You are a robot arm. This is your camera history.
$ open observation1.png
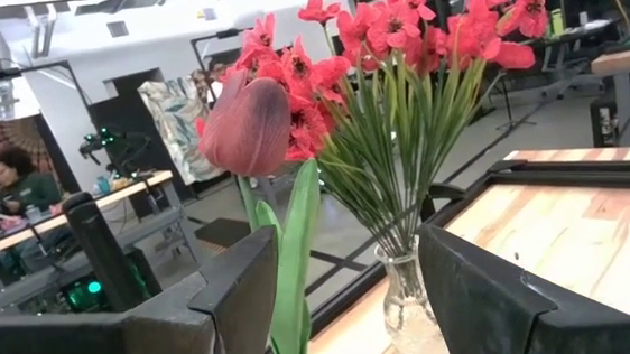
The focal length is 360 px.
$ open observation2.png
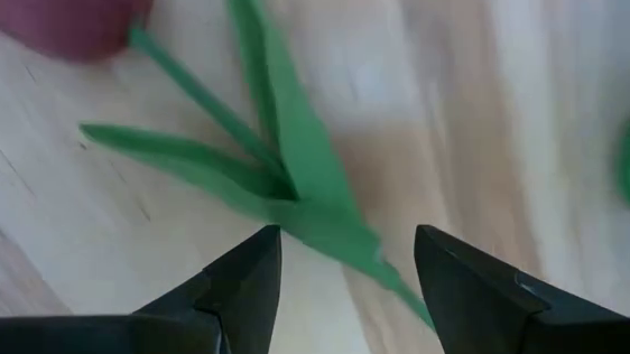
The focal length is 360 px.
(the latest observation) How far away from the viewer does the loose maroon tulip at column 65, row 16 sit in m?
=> 0.10 metres
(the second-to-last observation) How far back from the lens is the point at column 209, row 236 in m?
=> 3.70 metres
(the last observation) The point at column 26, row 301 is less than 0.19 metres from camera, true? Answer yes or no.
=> yes
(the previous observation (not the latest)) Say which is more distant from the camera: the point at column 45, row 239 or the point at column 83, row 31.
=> the point at column 83, row 31
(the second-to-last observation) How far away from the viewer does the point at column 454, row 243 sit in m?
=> 0.09 metres
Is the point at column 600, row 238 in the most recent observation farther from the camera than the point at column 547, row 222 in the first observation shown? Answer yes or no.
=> no
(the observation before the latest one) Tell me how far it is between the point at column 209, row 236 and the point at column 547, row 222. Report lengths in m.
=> 3.50 metres
